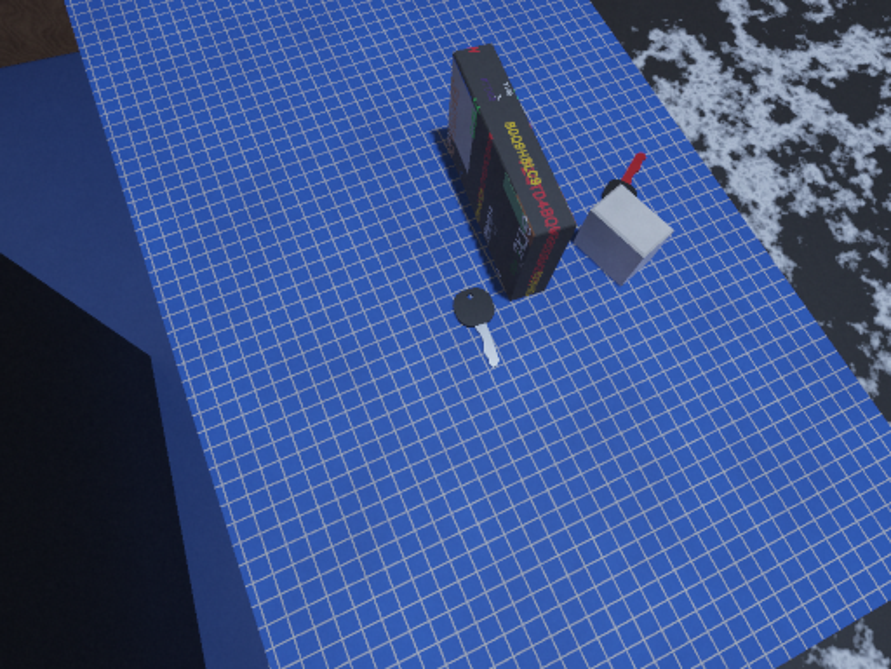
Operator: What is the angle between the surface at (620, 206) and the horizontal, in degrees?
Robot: 0°
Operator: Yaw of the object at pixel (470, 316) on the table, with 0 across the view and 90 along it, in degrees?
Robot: 73°
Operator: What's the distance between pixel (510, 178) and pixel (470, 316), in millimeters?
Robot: 94 mm
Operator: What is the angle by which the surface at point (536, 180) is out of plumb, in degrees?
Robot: 90°
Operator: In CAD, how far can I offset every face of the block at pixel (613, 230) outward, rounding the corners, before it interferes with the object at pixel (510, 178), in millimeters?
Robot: 32 mm
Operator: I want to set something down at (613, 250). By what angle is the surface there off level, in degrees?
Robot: 90°
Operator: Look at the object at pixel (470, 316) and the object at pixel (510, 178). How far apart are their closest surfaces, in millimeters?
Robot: 11 mm
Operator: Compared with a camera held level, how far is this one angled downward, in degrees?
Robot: 70°
